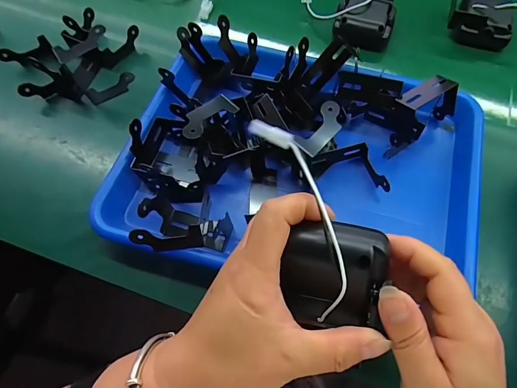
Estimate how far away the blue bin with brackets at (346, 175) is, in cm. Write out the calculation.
Edge pixels: (96, 194), (479, 227)
Actual size ≈ 36.5 cm
Size in pixels = √((479 - 96)² + (227 - 194)²) = 384 px
Focal length ≈ 350 px
Depth = focal length · actual size / size in pixels = 350 · 36.5 / 384 = 33.3 cm
